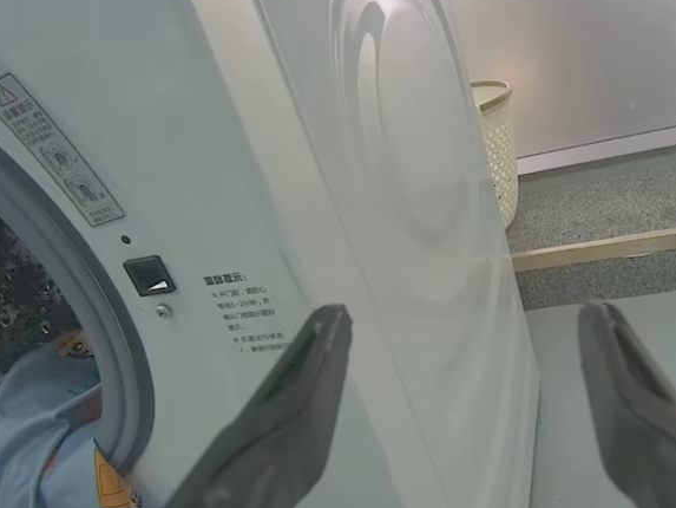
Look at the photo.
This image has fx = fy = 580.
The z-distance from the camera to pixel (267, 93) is 30.0 cm.
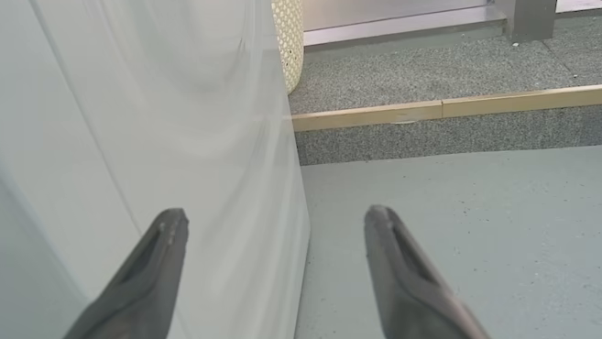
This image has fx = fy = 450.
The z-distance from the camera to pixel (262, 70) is 52.5 cm.
